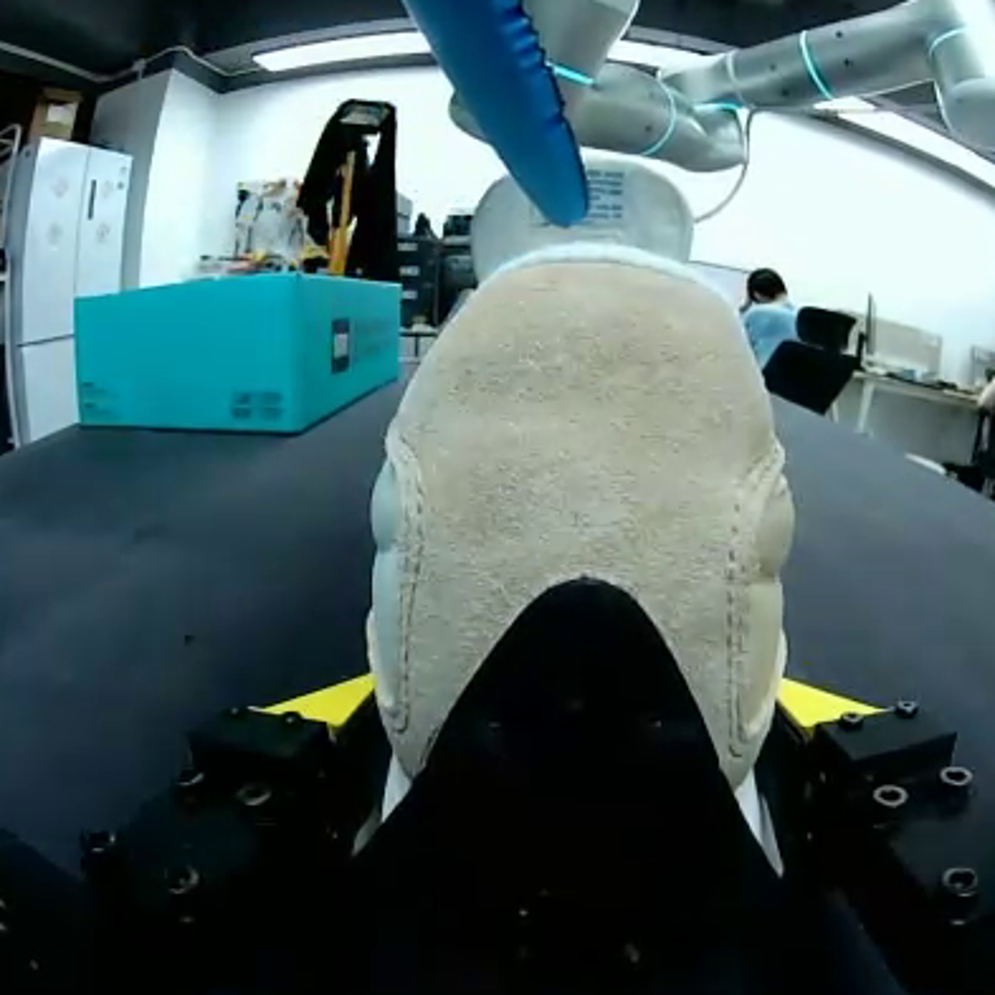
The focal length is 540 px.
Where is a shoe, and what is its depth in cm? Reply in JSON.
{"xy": [583, 489], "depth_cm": 8.8}
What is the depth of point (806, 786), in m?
0.077
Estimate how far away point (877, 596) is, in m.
0.233
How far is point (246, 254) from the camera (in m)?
2.828
